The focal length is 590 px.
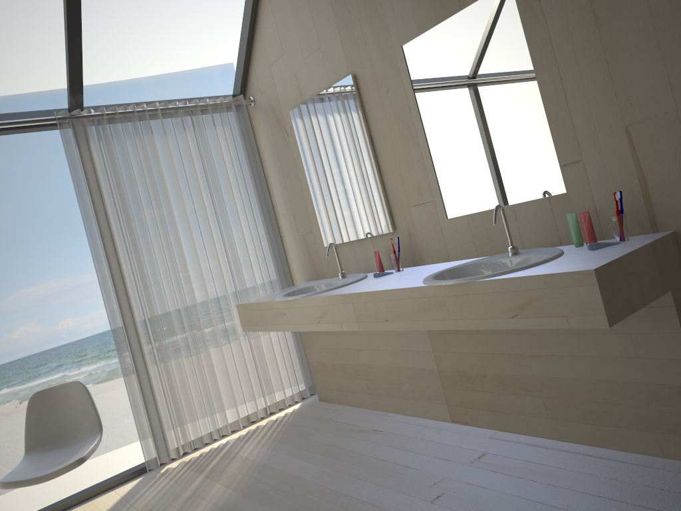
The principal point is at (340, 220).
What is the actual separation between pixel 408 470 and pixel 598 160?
4.88 feet

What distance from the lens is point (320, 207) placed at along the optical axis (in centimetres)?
361

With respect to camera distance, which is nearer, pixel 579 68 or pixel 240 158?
pixel 579 68

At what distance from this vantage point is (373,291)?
8.32ft

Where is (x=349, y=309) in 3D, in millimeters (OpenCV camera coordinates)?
(41, 411, 2703)

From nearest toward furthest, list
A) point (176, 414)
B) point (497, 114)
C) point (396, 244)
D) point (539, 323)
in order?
1. point (539, 323)
2. point (497, 114)
3. point (396, 244)
4. point (176, 414)

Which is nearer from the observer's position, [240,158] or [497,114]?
[497,114]

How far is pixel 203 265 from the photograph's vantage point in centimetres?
365

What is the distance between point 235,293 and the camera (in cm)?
372

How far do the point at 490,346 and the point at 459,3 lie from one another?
1501 millimetres

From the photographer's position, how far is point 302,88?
3542 mm

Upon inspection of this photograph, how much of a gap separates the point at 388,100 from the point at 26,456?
2.45 metres

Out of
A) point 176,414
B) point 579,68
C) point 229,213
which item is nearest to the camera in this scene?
point 579,68

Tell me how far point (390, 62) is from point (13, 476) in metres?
2.55

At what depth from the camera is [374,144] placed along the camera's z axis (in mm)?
3141

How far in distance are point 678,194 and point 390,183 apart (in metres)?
1.42

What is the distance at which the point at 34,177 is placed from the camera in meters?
12.5

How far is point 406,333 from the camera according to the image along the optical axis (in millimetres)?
3035

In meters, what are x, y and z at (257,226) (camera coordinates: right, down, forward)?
(-0.55, 0.04, 3.88)

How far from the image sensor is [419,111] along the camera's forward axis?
112 inches

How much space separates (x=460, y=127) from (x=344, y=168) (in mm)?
869

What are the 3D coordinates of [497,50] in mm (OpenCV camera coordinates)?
(648, -702, 2434)
